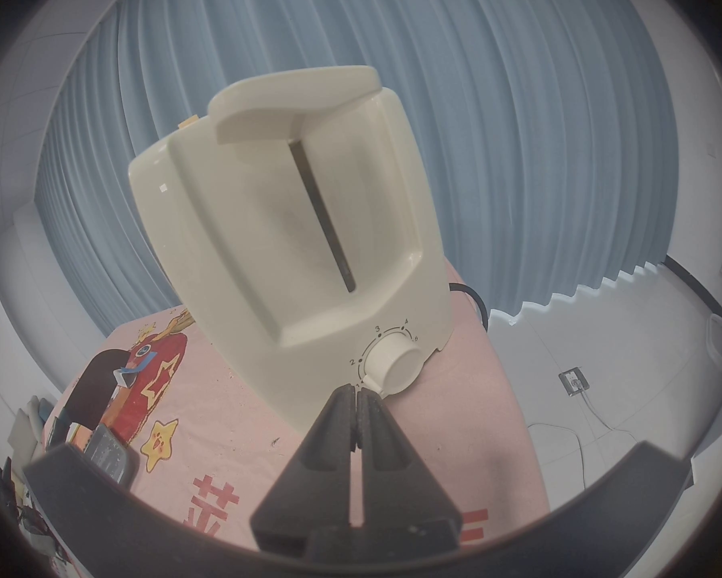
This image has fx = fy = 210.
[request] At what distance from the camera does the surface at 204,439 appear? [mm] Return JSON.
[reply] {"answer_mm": 122}
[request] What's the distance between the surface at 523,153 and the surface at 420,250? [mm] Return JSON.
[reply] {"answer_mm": 900}
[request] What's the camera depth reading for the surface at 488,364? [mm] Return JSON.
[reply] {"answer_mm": 120}
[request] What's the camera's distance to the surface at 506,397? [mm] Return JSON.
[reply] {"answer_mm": 99}
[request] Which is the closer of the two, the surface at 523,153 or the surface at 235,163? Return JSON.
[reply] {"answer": "surface at 235,163"}
